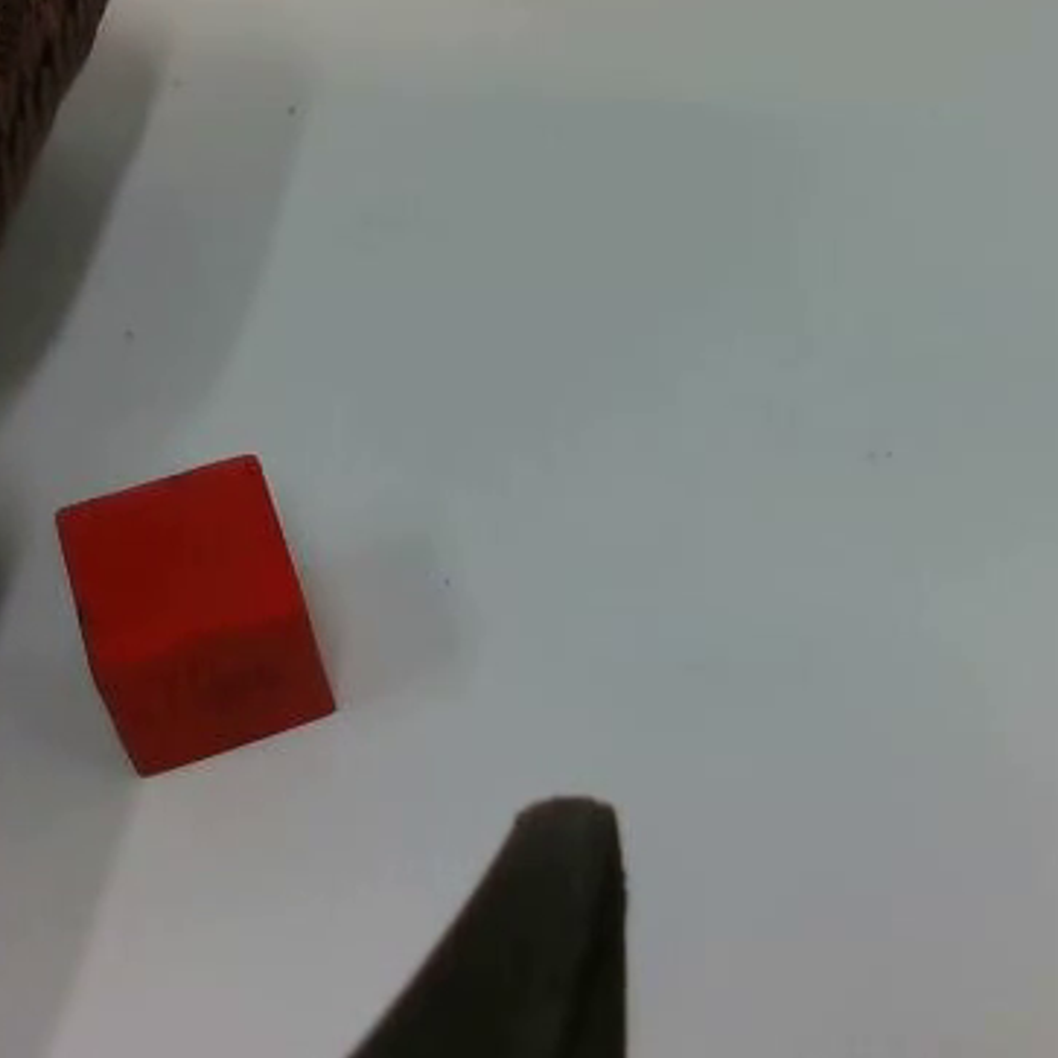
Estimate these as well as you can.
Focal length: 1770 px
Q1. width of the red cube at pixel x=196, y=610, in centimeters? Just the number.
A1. 4.7

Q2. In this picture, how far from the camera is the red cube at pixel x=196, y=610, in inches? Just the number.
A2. 15.7

